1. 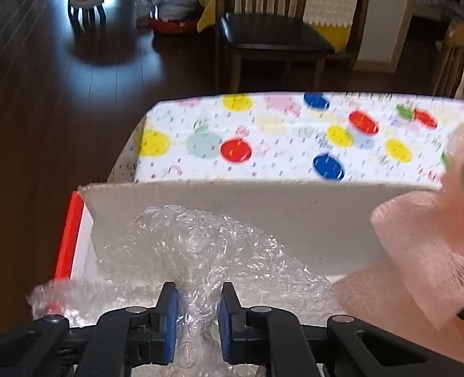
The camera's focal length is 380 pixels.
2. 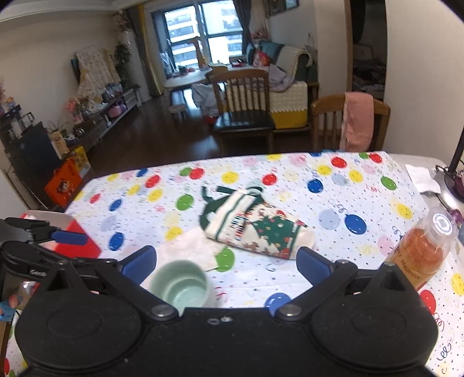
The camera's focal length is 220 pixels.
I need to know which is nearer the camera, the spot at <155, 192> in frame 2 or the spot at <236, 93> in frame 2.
The nearer one is the spot at <155, 192> in frame 2.
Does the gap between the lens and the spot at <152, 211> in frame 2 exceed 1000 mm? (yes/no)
no
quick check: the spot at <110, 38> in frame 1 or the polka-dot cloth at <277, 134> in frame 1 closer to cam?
That's the polka-dot cloth at <277, 134> in frame 1.
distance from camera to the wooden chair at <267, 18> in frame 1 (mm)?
Depth: 1550 mm.
